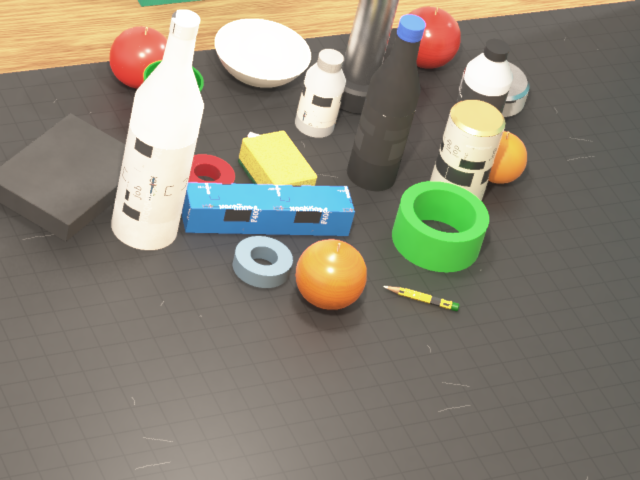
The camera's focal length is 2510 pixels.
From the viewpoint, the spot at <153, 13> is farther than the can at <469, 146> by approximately 127 centimeters.
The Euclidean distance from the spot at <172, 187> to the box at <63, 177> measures 15 centimeters.
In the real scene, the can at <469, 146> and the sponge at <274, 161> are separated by 23 centimeters, point to point.
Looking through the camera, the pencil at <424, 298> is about 286 centimeters away.
